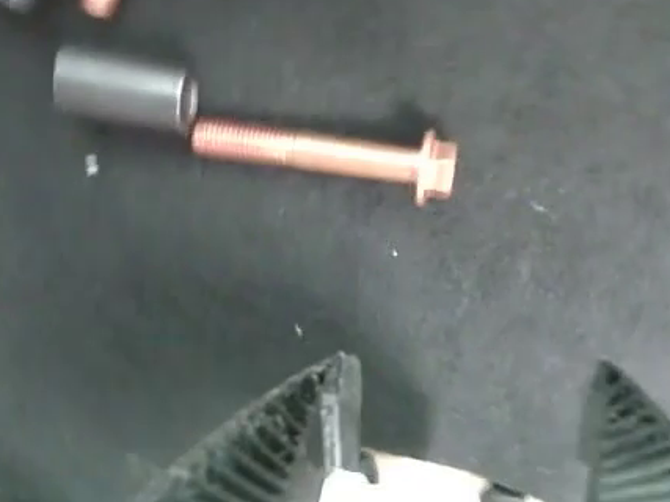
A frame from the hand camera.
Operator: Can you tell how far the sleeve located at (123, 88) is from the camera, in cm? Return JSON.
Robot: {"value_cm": 20.0}
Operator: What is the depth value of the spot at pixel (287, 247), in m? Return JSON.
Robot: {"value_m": 0.225}
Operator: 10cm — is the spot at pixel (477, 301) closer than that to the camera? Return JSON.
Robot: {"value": false}
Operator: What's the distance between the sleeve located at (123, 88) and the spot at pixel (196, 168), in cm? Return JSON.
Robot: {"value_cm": 3.2}
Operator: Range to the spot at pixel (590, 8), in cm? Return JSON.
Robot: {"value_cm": 19.4}
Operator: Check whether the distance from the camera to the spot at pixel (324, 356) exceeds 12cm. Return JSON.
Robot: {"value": true}
